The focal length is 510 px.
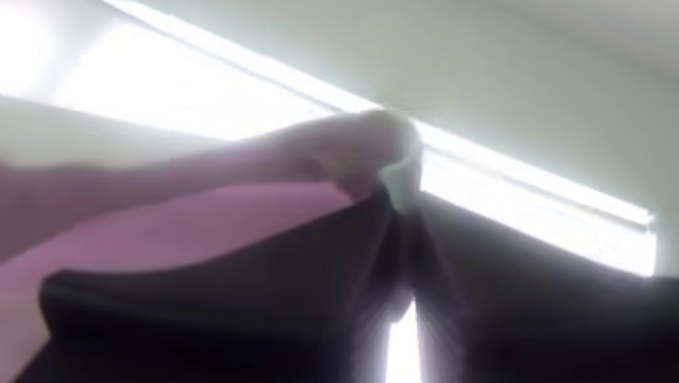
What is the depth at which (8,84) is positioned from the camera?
3.234 feet

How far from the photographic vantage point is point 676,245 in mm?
930

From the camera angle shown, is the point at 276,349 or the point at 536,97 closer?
the point at 276,349

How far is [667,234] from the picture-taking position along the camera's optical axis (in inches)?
36.91

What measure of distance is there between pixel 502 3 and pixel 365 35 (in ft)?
1.129

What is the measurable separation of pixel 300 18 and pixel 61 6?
0.605 m

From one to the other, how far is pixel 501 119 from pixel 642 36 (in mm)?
411

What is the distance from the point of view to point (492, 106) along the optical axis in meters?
1.024

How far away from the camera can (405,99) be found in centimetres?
102.1

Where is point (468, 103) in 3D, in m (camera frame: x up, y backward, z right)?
(0.179, -1.023, 0.266)

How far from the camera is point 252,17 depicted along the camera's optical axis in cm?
107.2

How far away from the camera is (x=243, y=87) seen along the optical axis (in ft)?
3.328

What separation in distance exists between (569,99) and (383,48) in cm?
43.0

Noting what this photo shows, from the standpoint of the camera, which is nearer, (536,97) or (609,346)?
(609,346)

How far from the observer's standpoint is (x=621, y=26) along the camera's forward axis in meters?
0.994

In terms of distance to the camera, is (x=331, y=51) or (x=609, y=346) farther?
(x=331, y=51)

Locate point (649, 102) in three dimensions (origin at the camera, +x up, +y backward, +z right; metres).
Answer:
(0.182, -1.038, 0.730)

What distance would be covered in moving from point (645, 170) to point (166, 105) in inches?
40.62

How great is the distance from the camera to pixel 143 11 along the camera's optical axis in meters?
1.062

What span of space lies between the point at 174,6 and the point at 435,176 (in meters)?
0.686

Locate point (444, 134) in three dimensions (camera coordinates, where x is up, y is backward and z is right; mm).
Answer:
(111, -1001, 208)
